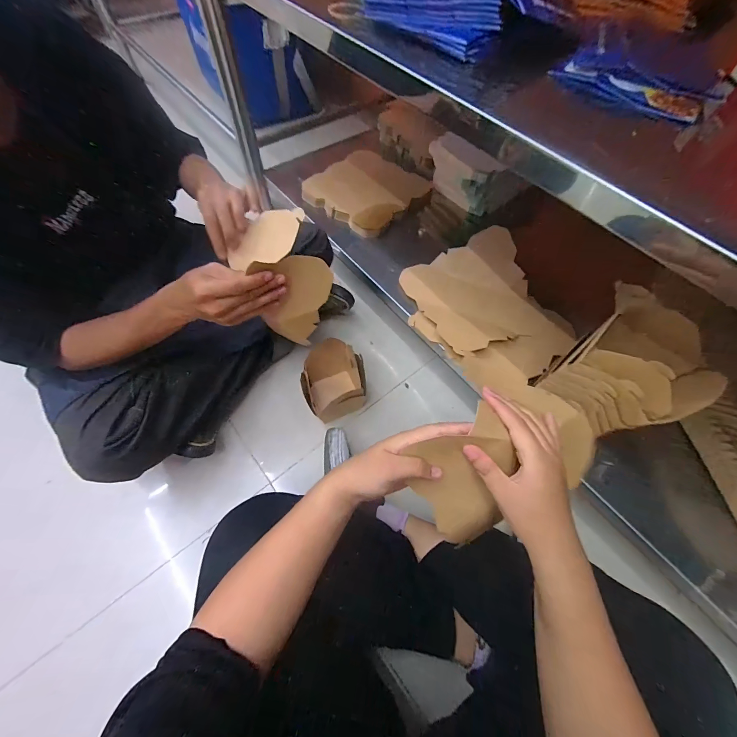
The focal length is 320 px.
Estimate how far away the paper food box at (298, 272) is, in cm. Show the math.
Endpoints: (250, 221), (317, 325)
Real size ≈ 18.0 cm
Size in pixels = √((317 − 250)² + (325 − 221)²) = 124 px
Depth = focal length × real size ÷ size in pixels = 320 × 18.0 ÷ 124 = 46.5 cm
